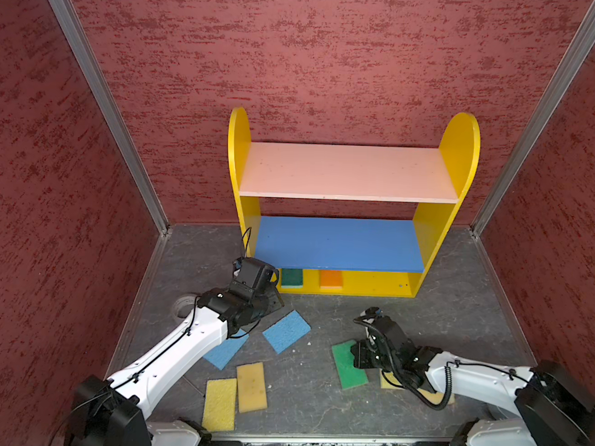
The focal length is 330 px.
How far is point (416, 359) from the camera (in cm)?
65.9
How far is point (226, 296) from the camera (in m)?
0.589
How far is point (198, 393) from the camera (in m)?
0.847
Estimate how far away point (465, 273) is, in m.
1.109
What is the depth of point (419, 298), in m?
1.034
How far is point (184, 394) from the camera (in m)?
0.849
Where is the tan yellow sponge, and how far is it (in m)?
(250, 378), 0.858 m
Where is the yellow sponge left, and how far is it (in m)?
(220, 415), 0.803 m
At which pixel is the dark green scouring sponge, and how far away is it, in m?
(292, 278), 1.056 m
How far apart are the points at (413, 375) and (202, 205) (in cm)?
91.6
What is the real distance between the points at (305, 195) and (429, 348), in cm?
41.5
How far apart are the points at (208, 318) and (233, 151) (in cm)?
34.6
